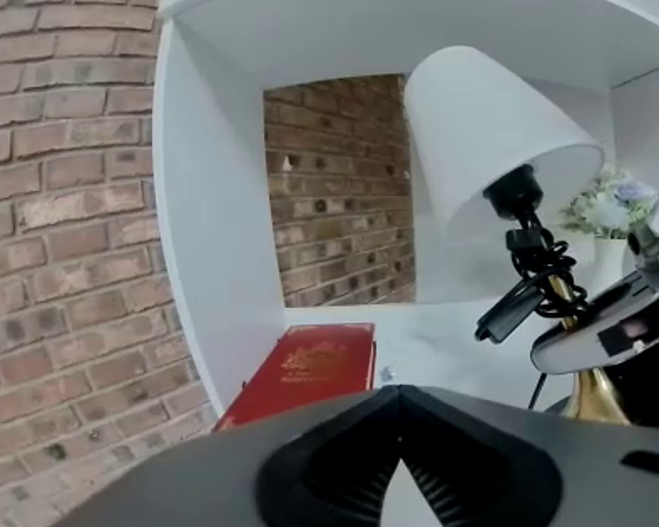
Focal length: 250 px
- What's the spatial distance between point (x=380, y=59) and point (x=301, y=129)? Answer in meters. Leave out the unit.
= 0.317
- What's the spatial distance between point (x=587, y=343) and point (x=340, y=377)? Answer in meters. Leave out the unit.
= 0.283
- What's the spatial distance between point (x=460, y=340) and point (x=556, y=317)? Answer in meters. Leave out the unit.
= 0.310
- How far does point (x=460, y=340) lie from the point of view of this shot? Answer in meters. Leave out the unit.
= 0.417
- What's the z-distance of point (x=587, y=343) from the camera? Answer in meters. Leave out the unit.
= 0.100
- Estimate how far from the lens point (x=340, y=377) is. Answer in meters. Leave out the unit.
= 0.323
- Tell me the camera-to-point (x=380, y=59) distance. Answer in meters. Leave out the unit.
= 0.324
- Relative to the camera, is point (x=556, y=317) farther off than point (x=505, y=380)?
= No
